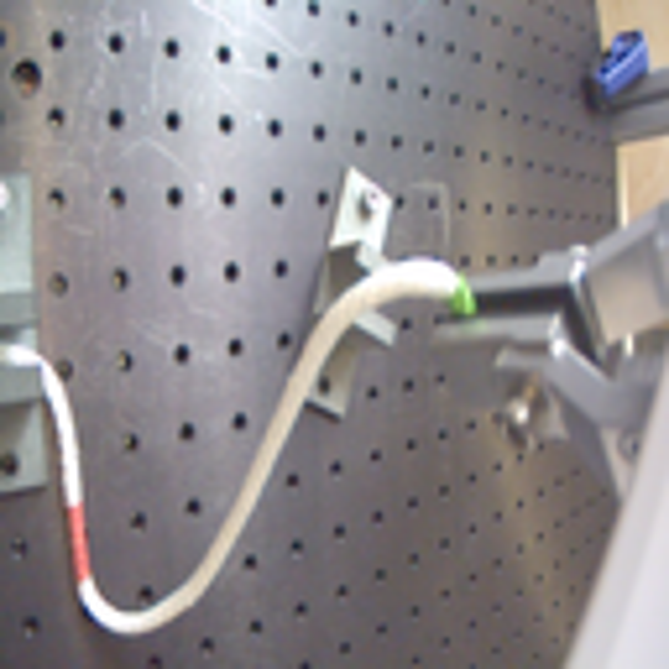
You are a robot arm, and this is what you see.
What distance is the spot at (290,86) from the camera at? The camera is 25.0 centimetres from the spot at (290,86).
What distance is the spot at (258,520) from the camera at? The camera is 24.3 centimetres from the spot at (258,520).
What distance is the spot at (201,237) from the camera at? The camera is 22.6 centimetres from the spot at (201,237).
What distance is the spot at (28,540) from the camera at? The camera is 18.4 centimetres from the spot at (28,540).
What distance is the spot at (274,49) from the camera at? The camera is 24.5 centimetres from the spot at (274,49).
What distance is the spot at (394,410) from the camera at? The camera is 28.9 centimetres from the spot at (394,410).
